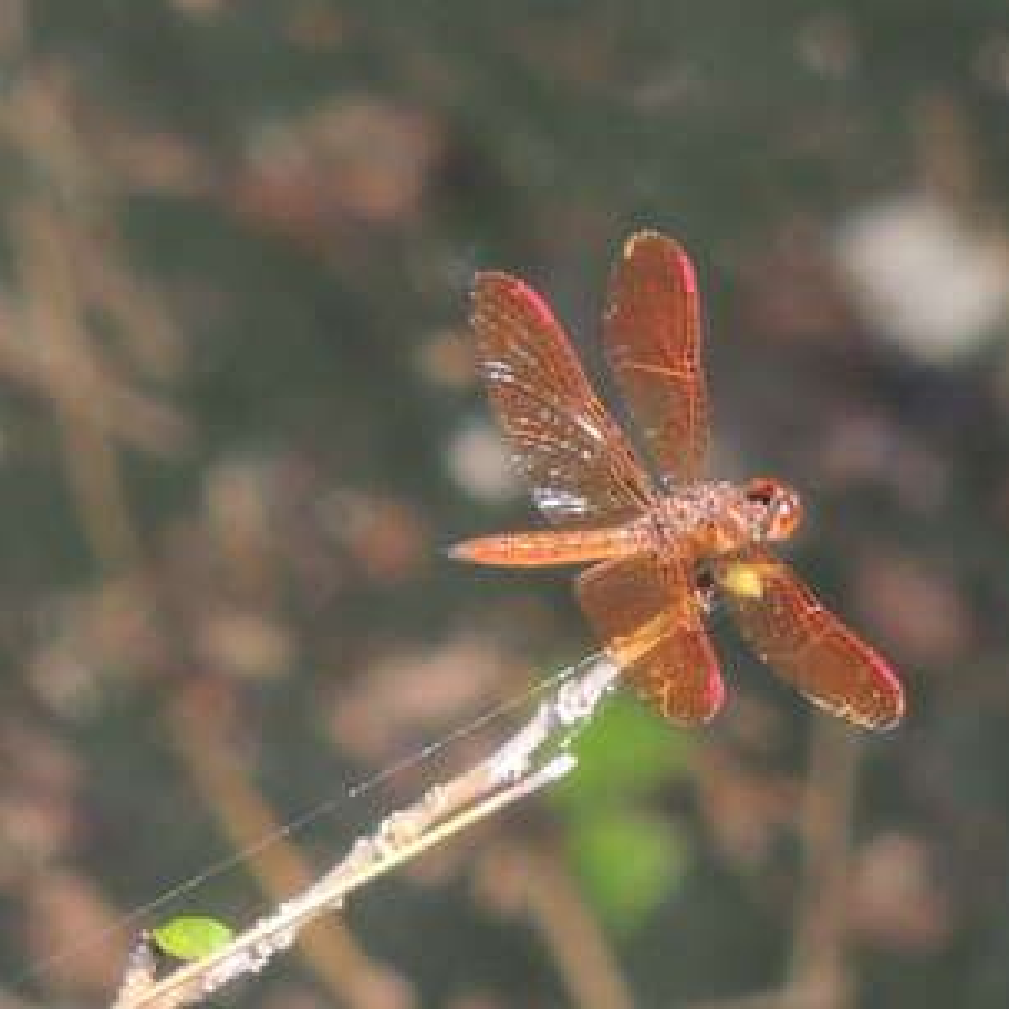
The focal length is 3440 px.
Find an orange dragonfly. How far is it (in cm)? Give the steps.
Position in the image: (655, 519)
Opposite edges: (496, 273), (861, 725)
Apparent size = sqrt((861 - 496)^2 + (725 - 273)^2) = 581 px
Physical size: about 3.3 cm
Distance = focal length * physical size / apparent size = 3440 * 3.3 / 581 = 19.5 cm
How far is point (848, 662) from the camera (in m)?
0.19
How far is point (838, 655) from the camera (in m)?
0.19
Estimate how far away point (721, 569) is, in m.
0.19
